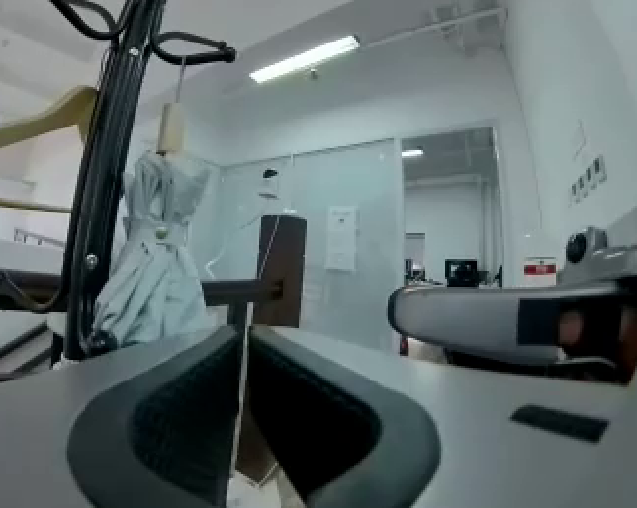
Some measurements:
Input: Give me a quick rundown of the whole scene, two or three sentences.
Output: Indoor room with white walls, a glass partition and a lit ceiling light, with an open doorway showing a monitor in the next room. A pale garment hangs from a black rack on the left, next to a wooden hanger. Dark gripper fingers fill the bottom of the view, and a grey piece of equipment sits on the right.
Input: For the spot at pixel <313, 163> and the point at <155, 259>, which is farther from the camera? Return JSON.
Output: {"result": "spot at pixel <313, 163>"}
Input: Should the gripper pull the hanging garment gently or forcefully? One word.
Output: Gently
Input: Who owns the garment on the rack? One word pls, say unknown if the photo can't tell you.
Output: Unknown
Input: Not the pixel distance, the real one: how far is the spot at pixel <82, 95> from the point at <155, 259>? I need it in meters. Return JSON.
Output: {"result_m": 0.21}
